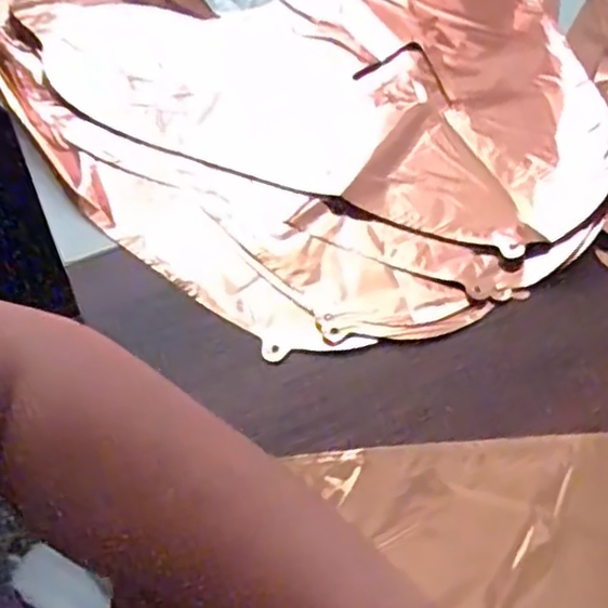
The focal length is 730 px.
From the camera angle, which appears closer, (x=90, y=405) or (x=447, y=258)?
(x=90, y=405)

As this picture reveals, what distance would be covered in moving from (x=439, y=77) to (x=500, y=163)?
89 millimetres

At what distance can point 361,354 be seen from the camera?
0.41 meters

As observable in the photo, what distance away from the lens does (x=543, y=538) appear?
34.2cm

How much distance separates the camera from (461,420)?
37.8 centimetres

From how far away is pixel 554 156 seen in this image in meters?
0.48

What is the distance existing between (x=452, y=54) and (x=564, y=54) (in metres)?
0.08

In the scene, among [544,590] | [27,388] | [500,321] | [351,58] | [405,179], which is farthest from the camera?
[351,58]

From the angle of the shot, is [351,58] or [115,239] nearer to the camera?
[115,239]

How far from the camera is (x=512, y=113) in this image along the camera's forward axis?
1.640 feet

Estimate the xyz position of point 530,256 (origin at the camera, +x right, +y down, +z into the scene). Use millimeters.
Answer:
(138, -29, 434)

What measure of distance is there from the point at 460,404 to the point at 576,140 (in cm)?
21.3

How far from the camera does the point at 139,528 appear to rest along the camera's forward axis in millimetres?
293

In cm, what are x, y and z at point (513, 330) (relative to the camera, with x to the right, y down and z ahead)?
(12.0, 1.5, 40.9)

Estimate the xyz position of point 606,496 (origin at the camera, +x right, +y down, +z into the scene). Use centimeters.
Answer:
(15.1, 9.6, 35.3)

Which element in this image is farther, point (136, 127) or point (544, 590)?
point (136, 127)

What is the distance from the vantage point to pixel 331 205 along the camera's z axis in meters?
0.46

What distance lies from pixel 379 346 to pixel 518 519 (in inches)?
4.67

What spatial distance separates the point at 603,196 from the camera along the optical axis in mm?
441

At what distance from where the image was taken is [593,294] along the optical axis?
41.9cm

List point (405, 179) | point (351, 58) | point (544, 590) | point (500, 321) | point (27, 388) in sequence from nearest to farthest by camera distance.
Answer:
1. point (27, 388)
2. point (544, 590)
3. point (500, 321)
4. point (405, 179)
5. point (351, 58)

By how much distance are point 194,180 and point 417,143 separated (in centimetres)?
14.8

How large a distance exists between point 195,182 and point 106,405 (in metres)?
0.21
